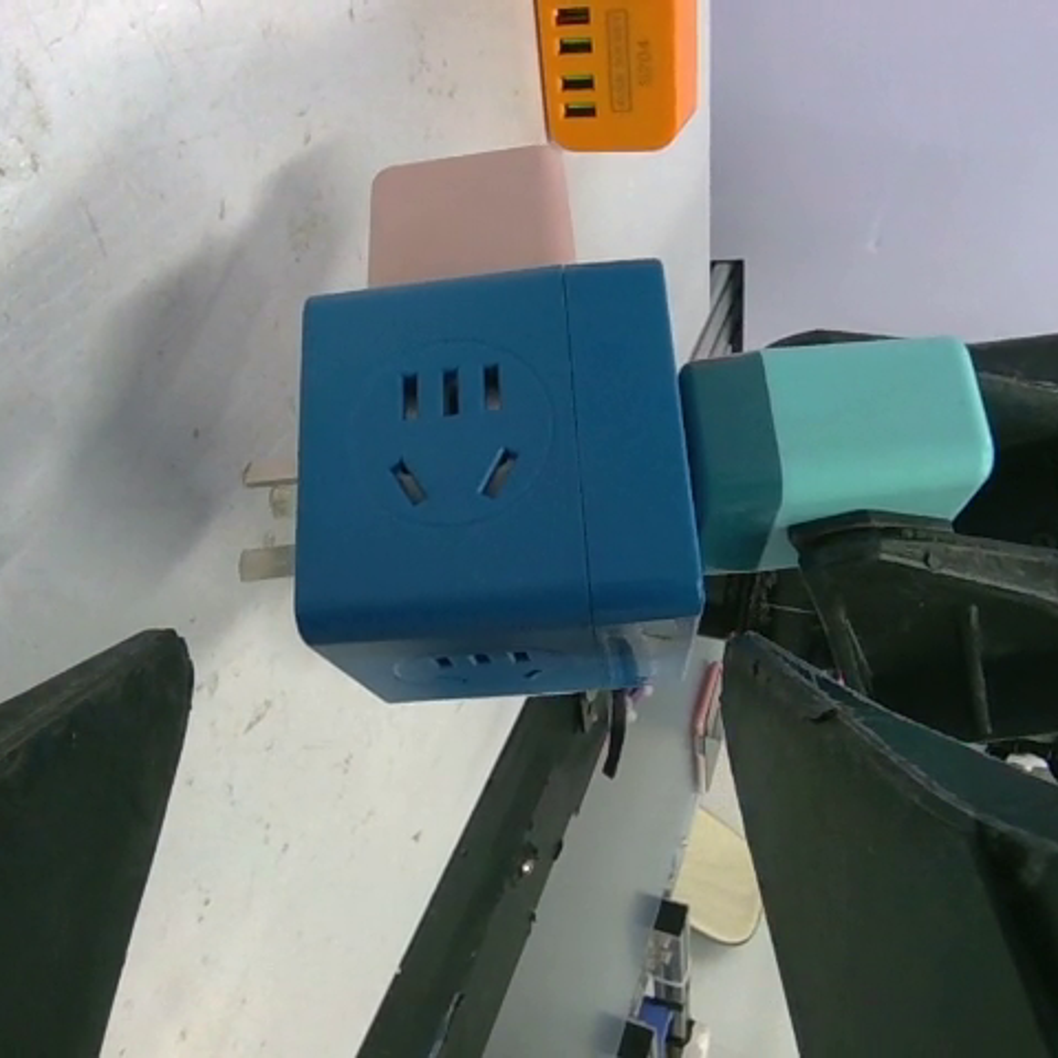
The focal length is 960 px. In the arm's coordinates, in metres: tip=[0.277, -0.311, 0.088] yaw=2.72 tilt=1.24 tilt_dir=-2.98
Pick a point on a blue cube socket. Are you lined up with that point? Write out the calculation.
Blue cube socket: pixel (499, 571)
Where the gripper would land if it went straight down: (451, 648)
Offset right in the image ≈ -0.008 m (measured in the arm's xy plane; from this camera angle, the point appears right of the landing spot)
Offset up in the image ≈ 0.017 m
Image right, in the arm's axes = (cos(yaw), sin(yaw)) = (cos(2.72), sin(2.72)) = (-0.912, 0.409)
Image up, in the arm's axes = (-sin(yaw), cos(yaw)) = (-0.409, -0.912)
Move = offset right × image right + offset up × image up = -0.008 × (-0.912, 0.409) + 0.017 × (-0.409, -0.912) = (0.000, -0.019) m
New position = tip + move = (0.277, -0.311) + (0.000, -0.019) = (0.277, -0.330) m
Length of the move = √(0.000² + (-0.019)²) = 0.019 m
Lined up (within 0.02 m)? 0.019 < 0.02, so yes
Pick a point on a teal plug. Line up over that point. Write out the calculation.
Teal plug: pixel (829, 428)
Where the gripper would land if it went straight down: (451, 648)
Offset right in the image ≈ 0.026 m
Offset up in the image ≈ 0.034 m
Image right, in the arm's axes = (cos(yaw), sin(yaw)) = (cos(2.72), sin(2.72)) = (-0.912, 0.409)
Image up, in the arm's axes = (-sin(yaw), cos(yaw)) = (-0.409, -0.912)
Move = offset right × image right + offset up × image up = 0.026 × (-0.912, 0.409) + 0.034 × (-0.409, -0.912) = (-0.038, -0.020) m
New position = tip + move = (0.277, -0.311) + (-0.038, -0.020) = (0.239, -0.331) m
Length of the move = √((-0.038)² + (-0.020)²) = 0.043 m
Lined up before moving (within 0.02 m)? 0.043 ≥ 0.02, so no
